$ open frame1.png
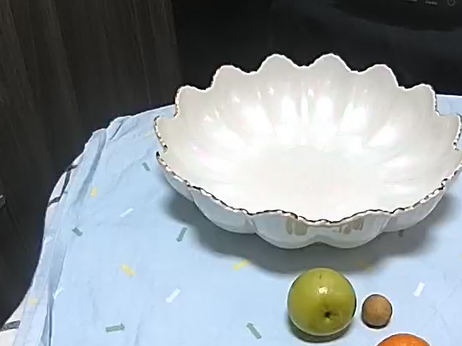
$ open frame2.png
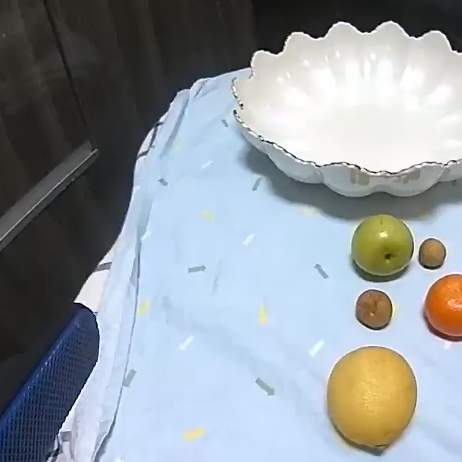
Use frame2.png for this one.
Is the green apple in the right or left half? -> Right
